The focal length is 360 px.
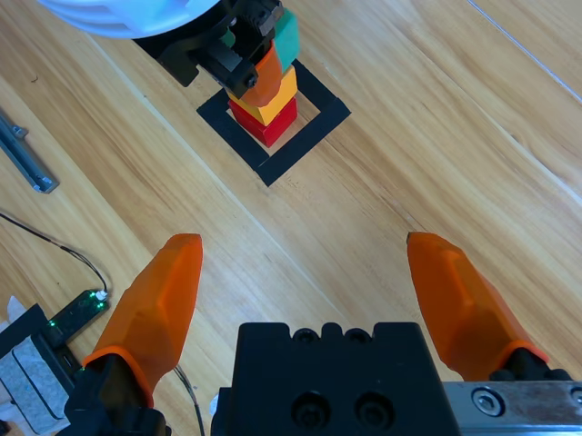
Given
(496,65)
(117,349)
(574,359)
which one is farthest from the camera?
(496,65)

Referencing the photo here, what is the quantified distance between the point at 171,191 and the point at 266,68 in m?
0.182

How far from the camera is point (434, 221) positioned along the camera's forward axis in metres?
0.310

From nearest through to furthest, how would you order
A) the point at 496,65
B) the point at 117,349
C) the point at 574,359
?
the point at 117,349 → the point at 574,359 → the point at 496,65

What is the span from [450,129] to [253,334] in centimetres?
30.4

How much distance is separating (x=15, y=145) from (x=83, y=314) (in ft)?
0.559

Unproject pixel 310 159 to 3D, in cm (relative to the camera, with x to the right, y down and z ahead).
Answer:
(1.8, -6.0, 32.3)

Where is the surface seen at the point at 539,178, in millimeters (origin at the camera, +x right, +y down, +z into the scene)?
(217, -41, 308)

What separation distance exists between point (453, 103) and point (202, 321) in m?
0.298

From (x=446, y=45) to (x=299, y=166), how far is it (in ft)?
0.579

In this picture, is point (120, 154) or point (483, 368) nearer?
point (483, 368)

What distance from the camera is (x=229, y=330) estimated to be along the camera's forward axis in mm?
310

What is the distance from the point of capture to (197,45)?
0.150 meters

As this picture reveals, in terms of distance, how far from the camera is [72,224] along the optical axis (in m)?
0.329

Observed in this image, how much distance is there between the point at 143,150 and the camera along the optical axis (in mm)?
333

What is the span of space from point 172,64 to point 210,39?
0.065 ft

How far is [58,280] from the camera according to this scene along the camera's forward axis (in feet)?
1.063

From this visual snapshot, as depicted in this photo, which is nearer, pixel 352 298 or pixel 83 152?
pixel 352 298

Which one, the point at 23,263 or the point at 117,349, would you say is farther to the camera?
the point at 23,263

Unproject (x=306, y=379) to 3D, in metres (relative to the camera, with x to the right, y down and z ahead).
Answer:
(0.003, 0.030, 0.070)

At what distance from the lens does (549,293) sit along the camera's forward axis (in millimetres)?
297

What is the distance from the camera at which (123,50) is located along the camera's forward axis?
34.6 centimetres

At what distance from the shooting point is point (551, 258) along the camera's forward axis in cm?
30.0
